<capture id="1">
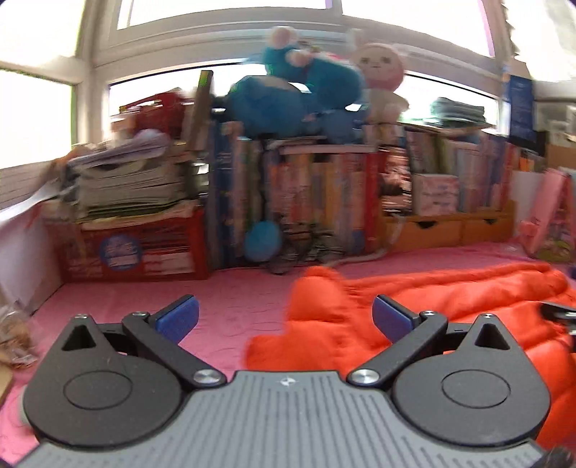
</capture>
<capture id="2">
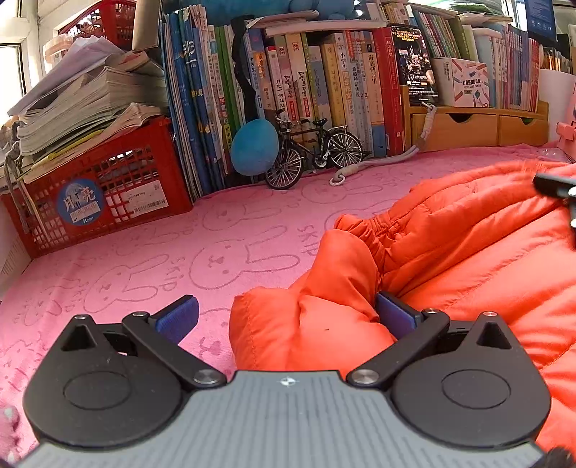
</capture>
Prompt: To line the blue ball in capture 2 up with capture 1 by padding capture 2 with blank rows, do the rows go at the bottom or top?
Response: Top.

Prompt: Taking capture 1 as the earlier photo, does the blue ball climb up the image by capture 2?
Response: Yes.

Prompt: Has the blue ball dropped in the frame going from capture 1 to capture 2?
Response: No.

